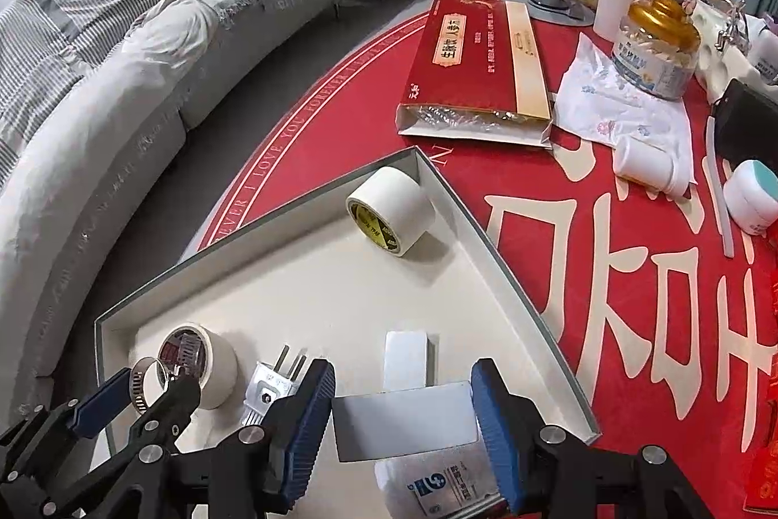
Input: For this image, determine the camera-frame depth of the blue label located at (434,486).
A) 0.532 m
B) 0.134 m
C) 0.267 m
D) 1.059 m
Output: B
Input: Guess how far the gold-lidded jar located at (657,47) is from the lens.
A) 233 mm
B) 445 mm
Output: A
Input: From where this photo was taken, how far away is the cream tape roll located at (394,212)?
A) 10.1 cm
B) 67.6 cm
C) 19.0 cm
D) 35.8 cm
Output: C
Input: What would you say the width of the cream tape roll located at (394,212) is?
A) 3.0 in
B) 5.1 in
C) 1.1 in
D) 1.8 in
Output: D
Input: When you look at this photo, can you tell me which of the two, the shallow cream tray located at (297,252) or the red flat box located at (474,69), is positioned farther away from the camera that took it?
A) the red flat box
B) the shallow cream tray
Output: A
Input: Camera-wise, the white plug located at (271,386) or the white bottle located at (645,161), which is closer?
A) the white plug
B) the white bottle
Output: A
